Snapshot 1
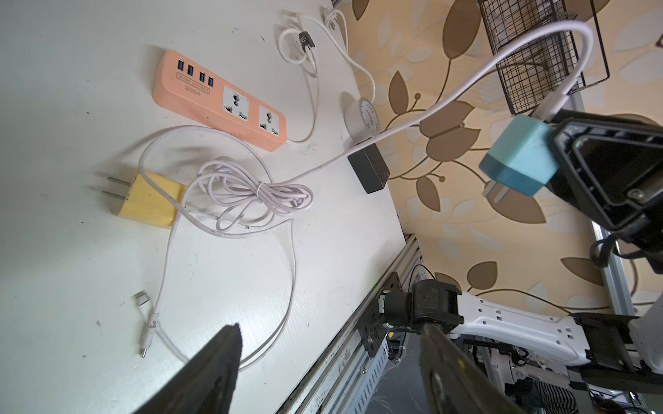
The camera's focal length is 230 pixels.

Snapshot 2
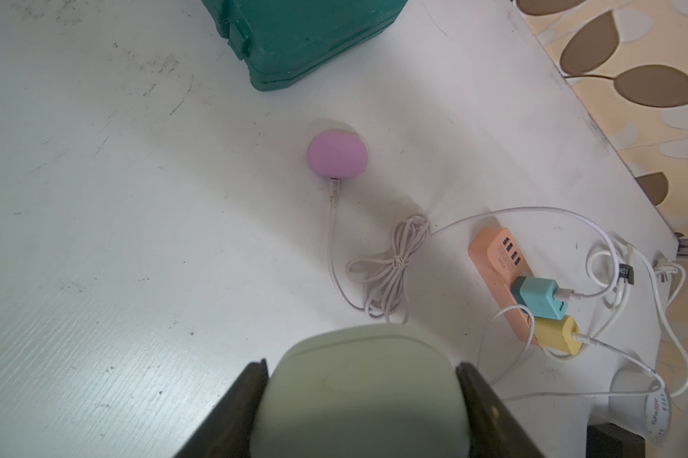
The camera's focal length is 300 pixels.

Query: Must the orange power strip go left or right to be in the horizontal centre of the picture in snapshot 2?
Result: left
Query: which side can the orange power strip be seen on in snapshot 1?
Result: left
